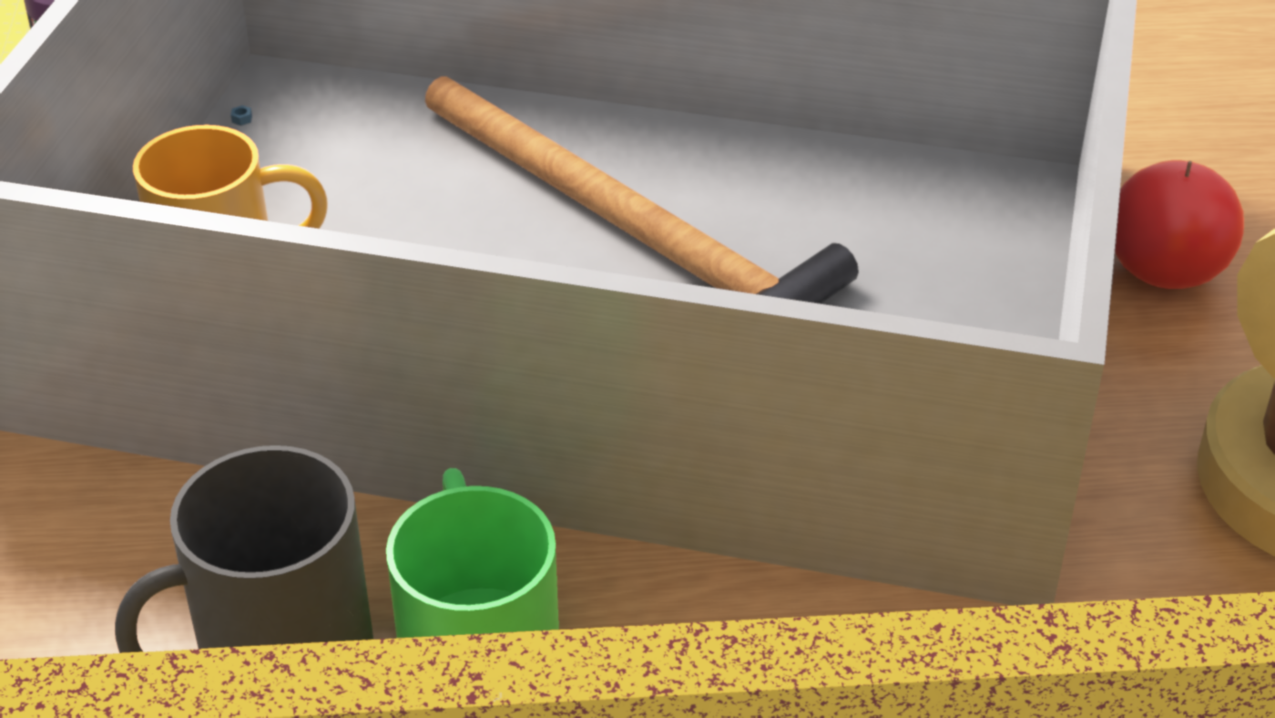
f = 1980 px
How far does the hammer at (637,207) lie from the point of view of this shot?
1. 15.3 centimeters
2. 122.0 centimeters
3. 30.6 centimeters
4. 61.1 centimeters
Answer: 2
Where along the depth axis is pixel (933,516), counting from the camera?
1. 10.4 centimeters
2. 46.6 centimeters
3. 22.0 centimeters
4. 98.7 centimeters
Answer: 4
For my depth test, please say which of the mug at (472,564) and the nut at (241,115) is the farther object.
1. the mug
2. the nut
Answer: 2
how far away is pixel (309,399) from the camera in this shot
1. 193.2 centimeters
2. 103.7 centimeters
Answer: 2
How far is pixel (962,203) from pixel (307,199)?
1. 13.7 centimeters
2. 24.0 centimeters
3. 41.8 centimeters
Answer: 3
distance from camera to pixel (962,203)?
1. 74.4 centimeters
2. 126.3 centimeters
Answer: 2
